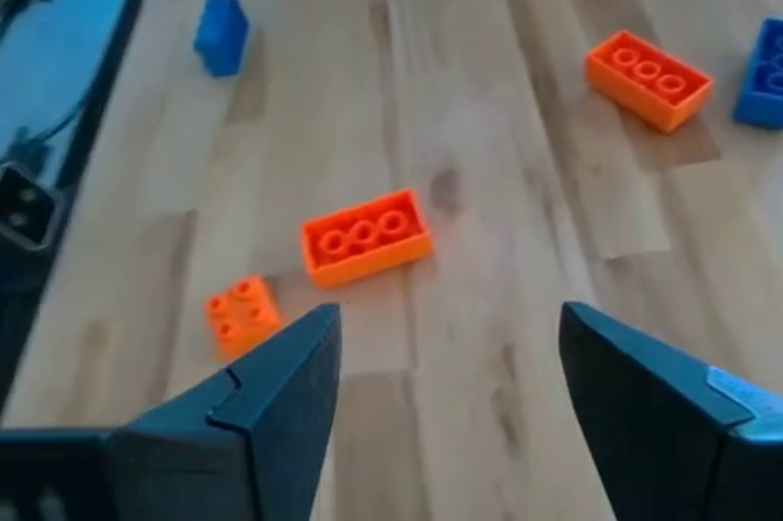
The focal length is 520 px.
Input: How far must the end effector move forward until its tips are level with the orange block?
Output: 15.6 centimetres.
Input: Lateral offset, tool tip to the orange block?
Output: Left by 3.2 centimetres.
